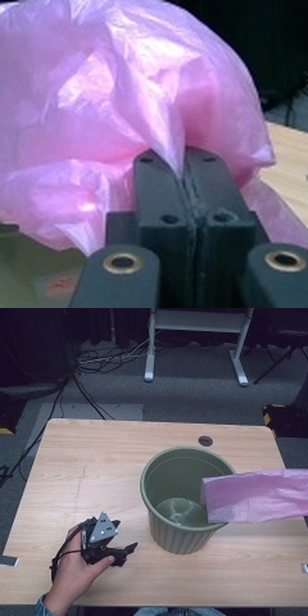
1. Is point (x=132, y=278) in front of point (x=164, y=136), as seen from the camera? (yes/no)
yes
2. How far is point (x=186, y=78) from me, looking through this camera? Use a full sentence.
The estimated depth of point (x=186, y=78) from the camera is 12.5 cm.
3. What's nearer the camera in this picture, point (x=93, y=130) or point (x=5, y=235)? Use a full sentence.
In the depth comparison of point (x=93, y=130) and point (x=5, y=235), the closer one is point (x=93, y=130).
